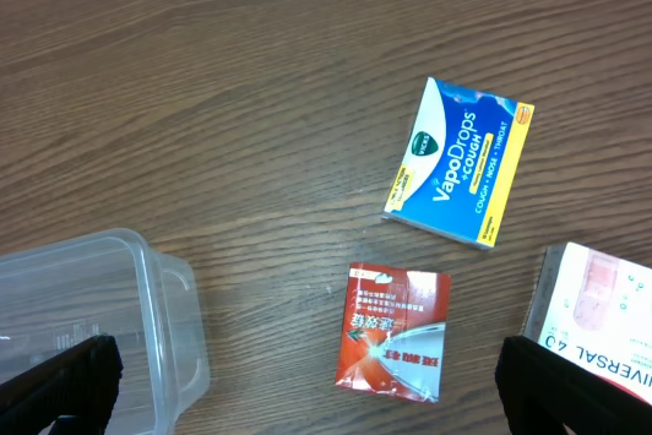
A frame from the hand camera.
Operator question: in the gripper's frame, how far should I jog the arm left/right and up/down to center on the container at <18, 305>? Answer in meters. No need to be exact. 0.25 m to the left and 0.15 m down
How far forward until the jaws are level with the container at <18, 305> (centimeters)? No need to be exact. approx. 21 cm
